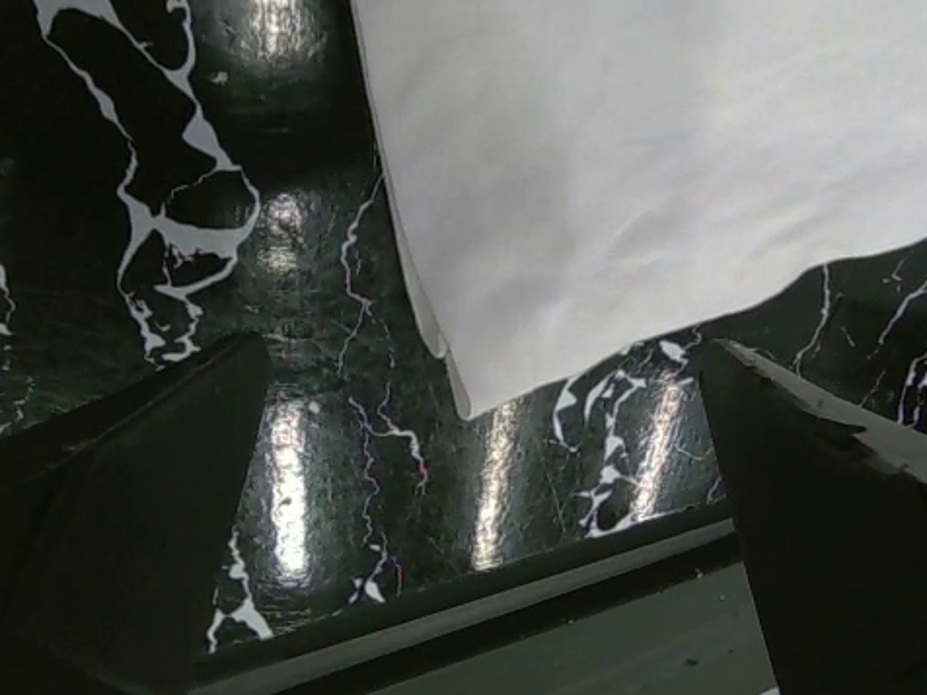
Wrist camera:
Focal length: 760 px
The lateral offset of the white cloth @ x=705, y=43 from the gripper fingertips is 5.2 cm to the right.
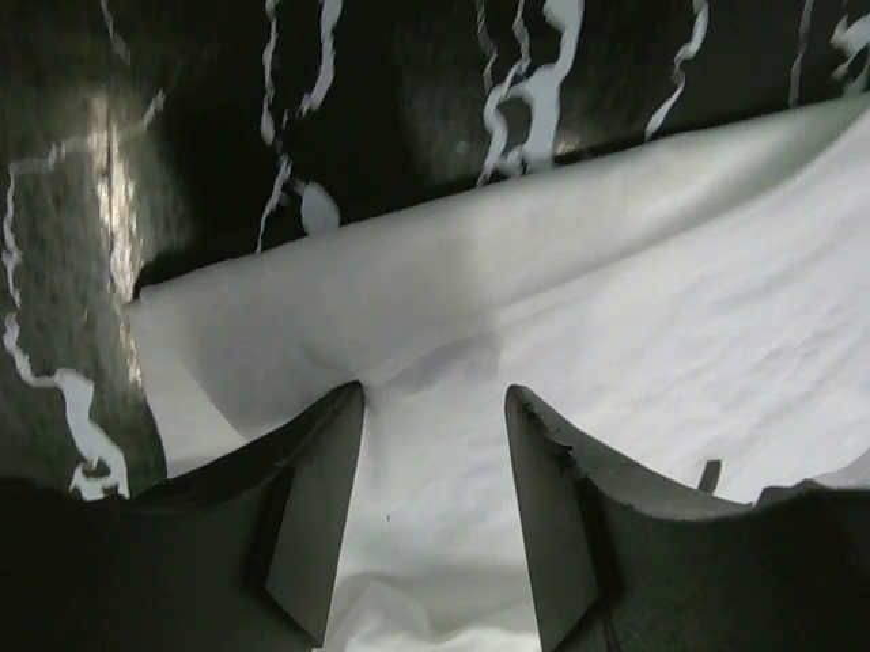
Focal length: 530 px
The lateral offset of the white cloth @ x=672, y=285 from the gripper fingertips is 7.6 cm to the right.
